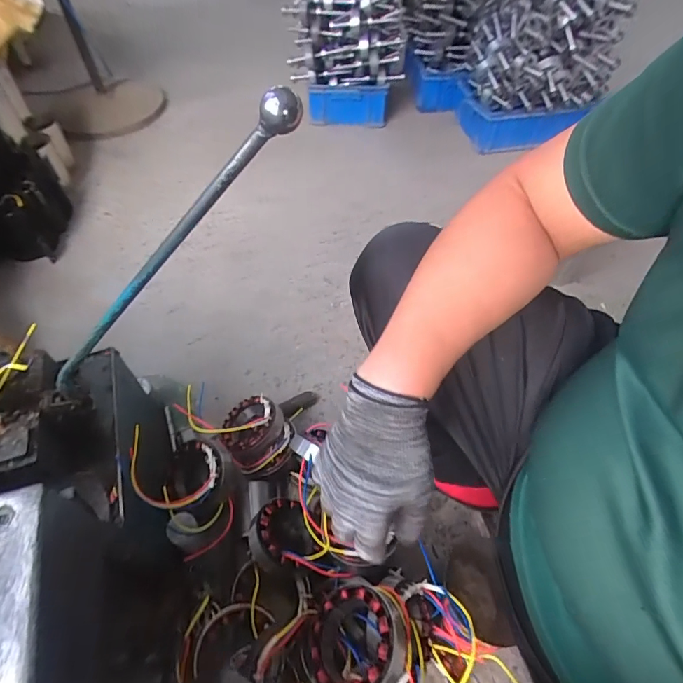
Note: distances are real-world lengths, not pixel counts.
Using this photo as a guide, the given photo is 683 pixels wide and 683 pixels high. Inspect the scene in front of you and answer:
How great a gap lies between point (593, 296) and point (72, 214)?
149.1 centimetres

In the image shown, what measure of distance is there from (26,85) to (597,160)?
259.7cm

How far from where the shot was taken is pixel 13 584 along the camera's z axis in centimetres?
31.1

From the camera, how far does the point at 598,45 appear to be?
127.5 cm

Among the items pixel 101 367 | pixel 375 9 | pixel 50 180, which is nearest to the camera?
pixel 101 367

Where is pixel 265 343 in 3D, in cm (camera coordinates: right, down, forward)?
(-17.8, 0.5, 97.8)

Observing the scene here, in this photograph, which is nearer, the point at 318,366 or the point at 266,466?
the point at 266,466

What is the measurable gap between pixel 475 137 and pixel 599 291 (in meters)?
0.66

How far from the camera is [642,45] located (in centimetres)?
122.5

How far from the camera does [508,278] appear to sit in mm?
388

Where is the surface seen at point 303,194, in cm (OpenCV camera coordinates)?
(-12.1, -45.9, 130.1)

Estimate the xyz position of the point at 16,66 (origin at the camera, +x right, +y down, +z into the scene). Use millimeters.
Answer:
(-1468, -1240, 1792)

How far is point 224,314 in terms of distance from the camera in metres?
1.03

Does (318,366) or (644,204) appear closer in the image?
(644,204)

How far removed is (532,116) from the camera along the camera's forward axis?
1.37 meters

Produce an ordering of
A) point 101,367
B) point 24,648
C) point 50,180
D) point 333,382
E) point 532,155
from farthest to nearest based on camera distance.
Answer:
point 50,180 > point 333,382 > point 101,367 > point 532,155 > point 24,648

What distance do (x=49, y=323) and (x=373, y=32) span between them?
1.34 meters

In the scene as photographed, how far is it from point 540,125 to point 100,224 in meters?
1.43

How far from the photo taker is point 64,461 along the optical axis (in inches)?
19.99

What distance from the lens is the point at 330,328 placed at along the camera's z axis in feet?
3.30

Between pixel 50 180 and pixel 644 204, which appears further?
pixel 50 180

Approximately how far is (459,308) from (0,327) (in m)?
1.13

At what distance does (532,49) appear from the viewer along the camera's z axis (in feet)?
4.01
